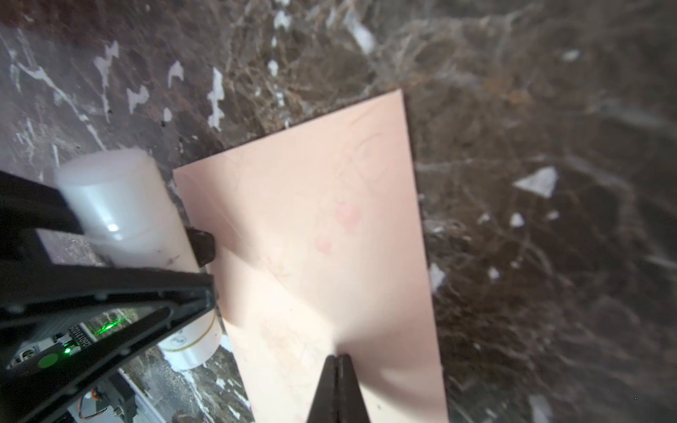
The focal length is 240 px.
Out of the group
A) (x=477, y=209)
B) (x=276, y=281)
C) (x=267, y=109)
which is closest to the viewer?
(x=477, y=209)

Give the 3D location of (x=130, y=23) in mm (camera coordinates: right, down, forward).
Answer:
(-87, -75, 101)

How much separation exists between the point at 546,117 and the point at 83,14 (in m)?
0.191

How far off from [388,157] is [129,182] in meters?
0.074

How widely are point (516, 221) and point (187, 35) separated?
0.121m

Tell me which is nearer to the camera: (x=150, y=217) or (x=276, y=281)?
(x=150, y=217)

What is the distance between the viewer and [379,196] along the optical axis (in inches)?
2.76

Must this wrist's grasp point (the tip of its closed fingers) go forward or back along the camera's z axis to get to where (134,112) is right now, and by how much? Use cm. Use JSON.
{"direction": "forward", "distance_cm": 2.3}

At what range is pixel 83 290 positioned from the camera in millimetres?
66

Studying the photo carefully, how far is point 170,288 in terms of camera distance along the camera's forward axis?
8.0 centimetres

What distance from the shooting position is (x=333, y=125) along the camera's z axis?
0.071 metres

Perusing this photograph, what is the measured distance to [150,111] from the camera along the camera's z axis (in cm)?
11.1

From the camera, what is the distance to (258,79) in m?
0.079

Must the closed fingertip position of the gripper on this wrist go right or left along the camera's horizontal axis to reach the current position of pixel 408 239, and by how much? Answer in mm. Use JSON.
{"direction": "right", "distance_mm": 22}

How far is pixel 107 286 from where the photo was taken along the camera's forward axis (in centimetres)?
6.9

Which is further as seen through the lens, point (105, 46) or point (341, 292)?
point (105, 46)

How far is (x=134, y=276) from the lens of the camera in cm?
7.4

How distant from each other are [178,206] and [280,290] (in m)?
0.070

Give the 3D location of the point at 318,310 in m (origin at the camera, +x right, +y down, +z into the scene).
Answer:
(-0.007, 0.037, 0.094)

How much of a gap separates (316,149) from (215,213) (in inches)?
2.44

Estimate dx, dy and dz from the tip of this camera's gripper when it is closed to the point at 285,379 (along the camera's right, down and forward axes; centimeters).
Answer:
(-2.5, 2.9, 2.5)

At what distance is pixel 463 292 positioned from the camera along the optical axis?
0.223 ft

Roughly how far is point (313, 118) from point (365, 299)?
59 millimetres

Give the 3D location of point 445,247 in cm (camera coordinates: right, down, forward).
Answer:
(3.1, 1.0, 6.7)

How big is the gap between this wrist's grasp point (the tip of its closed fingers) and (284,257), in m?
0.039

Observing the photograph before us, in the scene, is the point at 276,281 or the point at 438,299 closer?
the point at 438,299

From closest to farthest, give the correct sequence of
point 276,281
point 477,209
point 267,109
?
1. point 477,209
2. point 267,109
3. point 276,281
